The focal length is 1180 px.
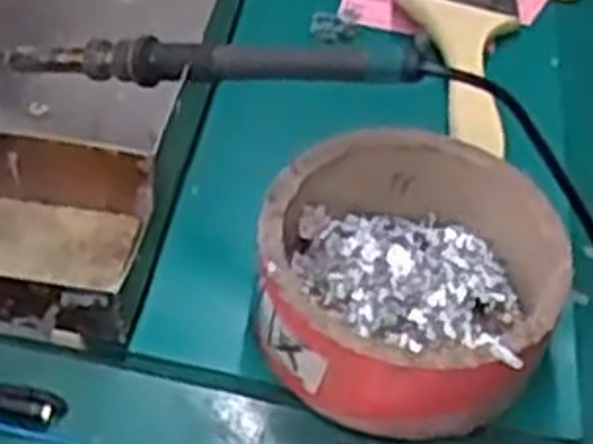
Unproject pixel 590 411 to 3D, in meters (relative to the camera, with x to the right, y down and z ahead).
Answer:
(0.120, 0.077, 0.496)

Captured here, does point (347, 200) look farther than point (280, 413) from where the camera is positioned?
Yes

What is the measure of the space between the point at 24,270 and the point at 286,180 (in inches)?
4.49

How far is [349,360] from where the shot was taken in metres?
0.45

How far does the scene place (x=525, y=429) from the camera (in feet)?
1.58

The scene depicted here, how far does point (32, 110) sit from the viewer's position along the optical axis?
55.9cm

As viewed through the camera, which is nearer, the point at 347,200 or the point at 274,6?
the point at 347,200

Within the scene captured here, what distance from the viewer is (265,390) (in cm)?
48.7

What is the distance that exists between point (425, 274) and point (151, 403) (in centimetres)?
13.2

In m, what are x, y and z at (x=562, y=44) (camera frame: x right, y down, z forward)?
(0.144, -0.097, 0.648)

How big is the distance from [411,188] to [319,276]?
0.202 ft

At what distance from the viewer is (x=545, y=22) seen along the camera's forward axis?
0.66 m

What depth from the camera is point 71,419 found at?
46.8 centimetres

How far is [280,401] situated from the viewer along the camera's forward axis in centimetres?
48.5

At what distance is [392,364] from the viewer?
17.37 inches

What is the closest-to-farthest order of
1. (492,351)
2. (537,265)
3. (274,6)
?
(492,351)
(537,265)
(274,6)

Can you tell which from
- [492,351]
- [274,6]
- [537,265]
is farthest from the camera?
[274,6]

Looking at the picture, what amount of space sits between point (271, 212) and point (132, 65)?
0.323 feet

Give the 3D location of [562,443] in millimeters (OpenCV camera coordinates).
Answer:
(105, 88, 482)

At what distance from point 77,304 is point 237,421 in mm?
82

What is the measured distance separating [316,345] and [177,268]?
104 mm

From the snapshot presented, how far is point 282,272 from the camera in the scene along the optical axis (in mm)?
454
